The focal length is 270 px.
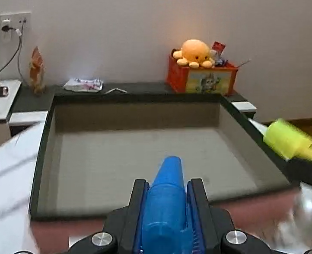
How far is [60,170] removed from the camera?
321mm

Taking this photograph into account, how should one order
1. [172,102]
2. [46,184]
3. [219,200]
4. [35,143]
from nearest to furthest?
[219,200], [46,184], [35,143], [172,102]

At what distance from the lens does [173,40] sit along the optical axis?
1370 millimetres

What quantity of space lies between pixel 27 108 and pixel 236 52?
1199 millimetres

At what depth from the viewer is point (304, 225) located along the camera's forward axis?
0.227 meters

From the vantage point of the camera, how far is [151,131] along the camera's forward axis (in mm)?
422

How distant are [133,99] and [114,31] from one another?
0.964 meters

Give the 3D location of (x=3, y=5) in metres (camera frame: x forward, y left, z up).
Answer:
(1.016, 0.730, 0.566)

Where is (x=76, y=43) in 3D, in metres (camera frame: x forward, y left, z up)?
(1.233, 0.395, 0.407)

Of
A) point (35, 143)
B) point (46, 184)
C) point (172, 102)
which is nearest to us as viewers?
point (46, 184)

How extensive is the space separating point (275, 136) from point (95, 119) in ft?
0.943

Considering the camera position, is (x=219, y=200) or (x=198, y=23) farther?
(x=198, y=23)

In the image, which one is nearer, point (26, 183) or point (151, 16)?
point (26, 183)

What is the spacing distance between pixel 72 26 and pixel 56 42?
0.365ft

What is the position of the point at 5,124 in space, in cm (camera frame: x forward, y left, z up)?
(93.7, 59.5, 0.5)

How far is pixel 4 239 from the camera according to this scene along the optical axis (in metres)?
0.220

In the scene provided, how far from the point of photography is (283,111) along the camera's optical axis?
1.893m

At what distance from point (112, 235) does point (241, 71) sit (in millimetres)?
1663

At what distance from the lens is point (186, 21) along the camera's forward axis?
52.55 inches

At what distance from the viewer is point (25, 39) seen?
44.84 inches

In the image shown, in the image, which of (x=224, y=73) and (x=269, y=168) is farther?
(x=224, y=73)

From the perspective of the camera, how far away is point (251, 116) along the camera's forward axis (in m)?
1.291

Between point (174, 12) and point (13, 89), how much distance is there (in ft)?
2.926
